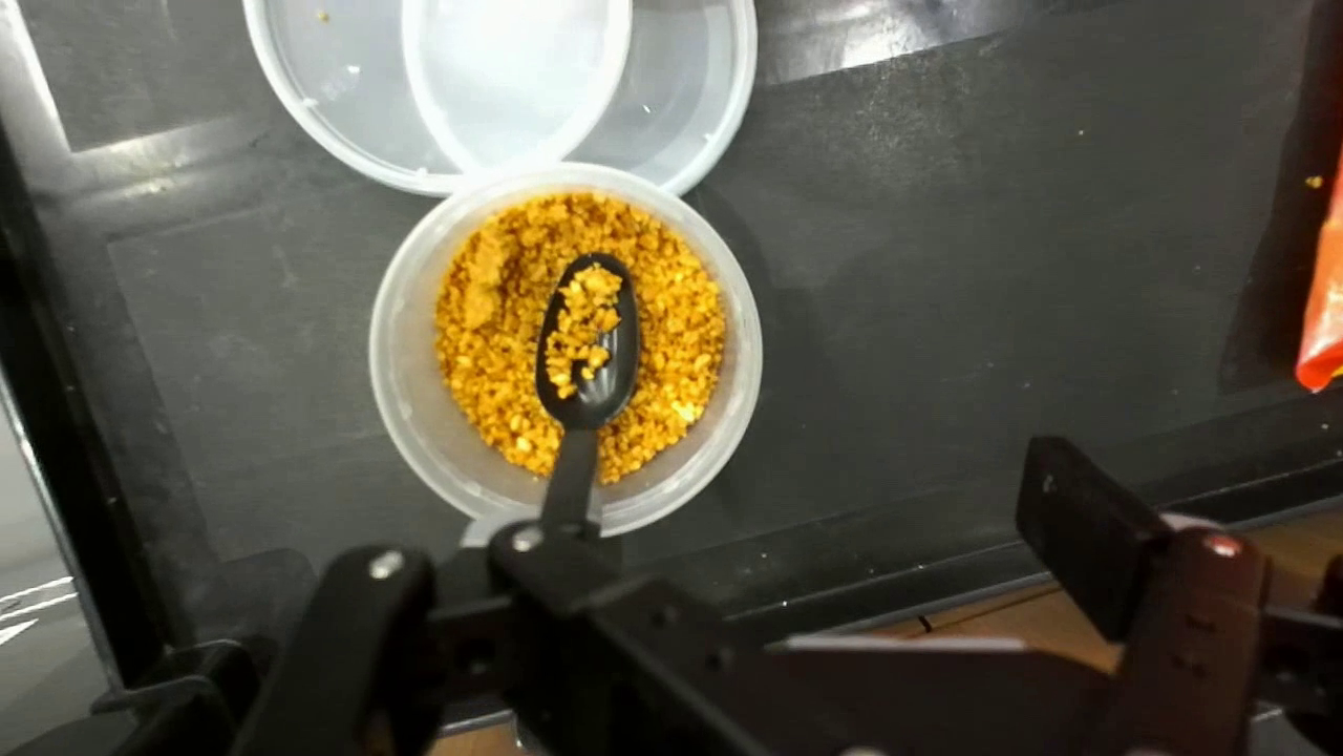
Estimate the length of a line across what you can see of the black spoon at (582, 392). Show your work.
Real span ~ 3.1 cm
Endpoints: (537, 387), (629, 399)
Span in pixels = sqrt((629 - 537)**2 + (399 - 387)**2) = 93 px
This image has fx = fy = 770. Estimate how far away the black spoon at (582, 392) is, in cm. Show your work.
Depth = focal length * real span / span in pixels = 770 * 3.1 / 93 = 25.7 cm
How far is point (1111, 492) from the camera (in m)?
0.131
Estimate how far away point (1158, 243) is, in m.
0.291
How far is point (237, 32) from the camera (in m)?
0.259
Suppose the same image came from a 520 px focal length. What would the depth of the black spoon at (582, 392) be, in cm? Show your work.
Depth = focal length * real span / span in pixels = 520 * 3.1 / 93 = 17.3 cm
